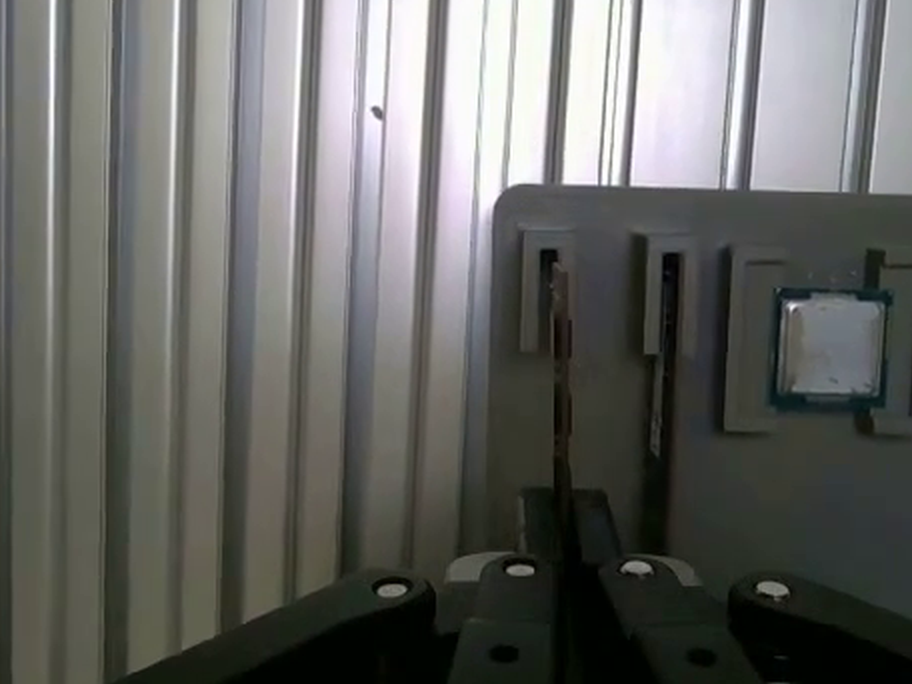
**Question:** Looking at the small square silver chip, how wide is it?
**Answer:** 35 mm

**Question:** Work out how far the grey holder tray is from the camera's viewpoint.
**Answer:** 258 mm

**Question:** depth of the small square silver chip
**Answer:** 241 mm

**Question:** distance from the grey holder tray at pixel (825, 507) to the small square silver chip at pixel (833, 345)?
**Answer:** 57 mm

